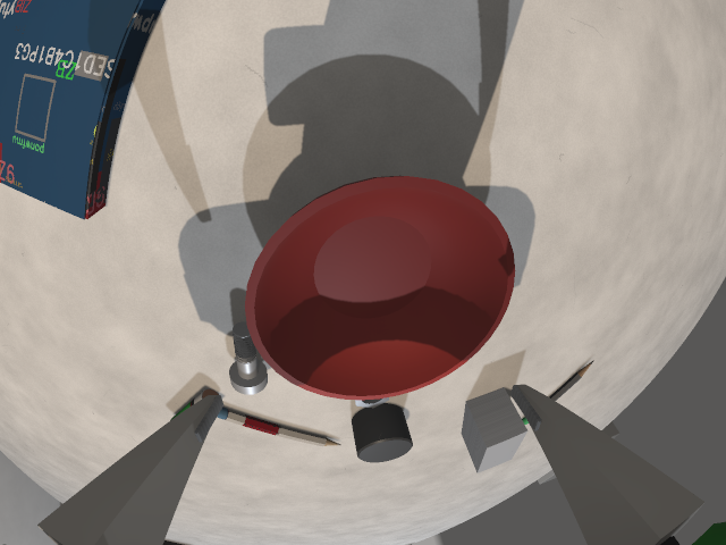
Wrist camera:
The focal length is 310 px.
<question>Which would the camera see as farther away: the bolt at (246, 363) or the block at (491, 429)?</question>
<answer>block</answer>
<question>Depth to the cylinder at (381, 433), please. Give it in centimetres. Digits only.</question>
<answer>16.5</answer>
<question>Estimate depth: the spot at pixel (82, 285). Give it in centimetres. Digits only.</question>
<answer>10.6</answer>
<question>If you stretched a string from the pencil at (273, 428) straight to the bolt at (246, 363), how long would it be? Give it in centimetres. Digits only.</question>
<answer>7.6</answer>
<question>What's nearer the camera in this picture, the bowl at (380, 287) or the pencil at (273, 428)?</question>
<answer>bowl</answer>
<question>Which of the spot at pixel (425, 1) and the spot at pixel (230, 330) is the camera farther from?</question>
<answer>spot at pixel (230, 330)</answer>
<question>Less than 6.1 cm between the lens and the spot at pixel (230, 286)?</question>
<answer>no</answer>
